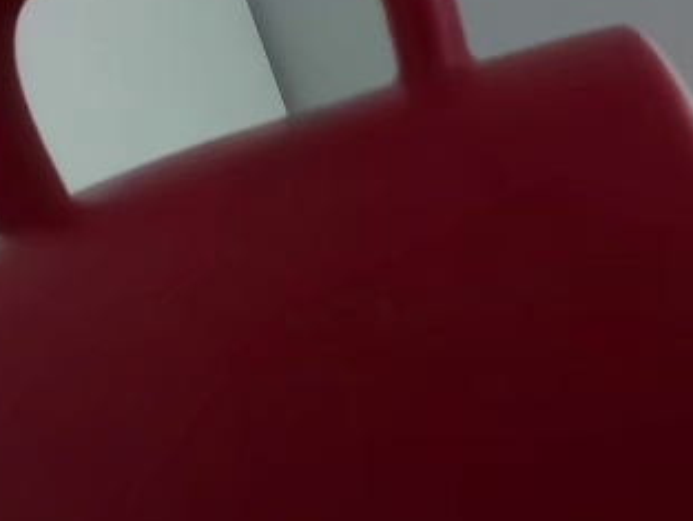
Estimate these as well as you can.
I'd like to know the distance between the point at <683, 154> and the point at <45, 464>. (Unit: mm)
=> Approx. 60 millimetres
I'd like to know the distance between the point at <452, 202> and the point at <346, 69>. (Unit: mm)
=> Approx. 368 millimetres
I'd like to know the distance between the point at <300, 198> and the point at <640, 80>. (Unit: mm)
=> Approx. 32 millimetres
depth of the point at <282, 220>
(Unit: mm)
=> Approx. 122 millimetres
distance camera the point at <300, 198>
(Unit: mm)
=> Approx. 123 millimetres
